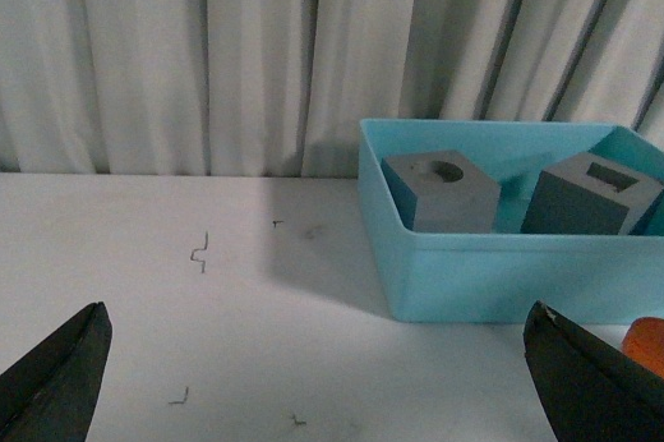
### Robot, how far forward along the tool axis is the box @ (437, 276) from your fingertips, in cm?
25.6

### how far is the box @ (437, 276) off the gripper centerline, left or right, in cm? Count left as positive.
-13.8

### How far must I translate sideways so my jaws align with the gray cube @ (443, 193), in cm? Count left as positive.
-16.7

### If we only count the gripper's forward direction, how far is the gray cube @ (443, 193) from the fingertips, in cm?
34.6

